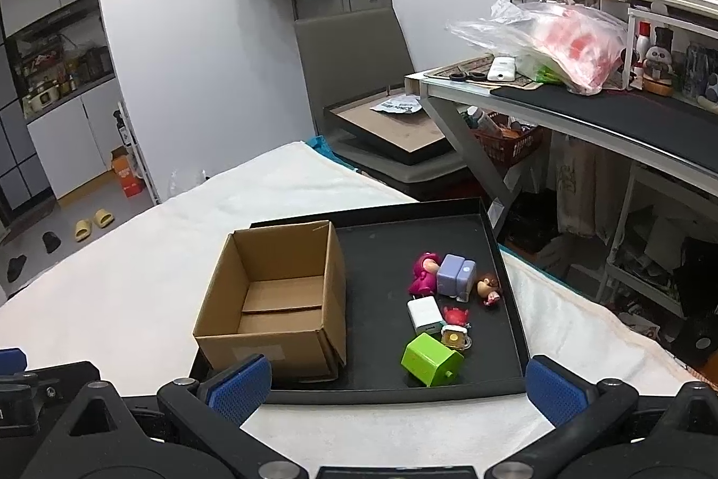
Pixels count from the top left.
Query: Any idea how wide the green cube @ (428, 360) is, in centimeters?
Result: Roughly 6.6 centimeters
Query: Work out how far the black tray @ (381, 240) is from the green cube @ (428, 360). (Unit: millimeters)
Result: Roughly 282 millimeters
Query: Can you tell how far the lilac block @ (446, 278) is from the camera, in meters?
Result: Roughly 0.522 meters
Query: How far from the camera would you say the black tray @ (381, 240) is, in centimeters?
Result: Roughly 65.4 centimeters
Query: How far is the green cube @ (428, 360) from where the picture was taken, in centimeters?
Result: Roughly 41.7 centimeters
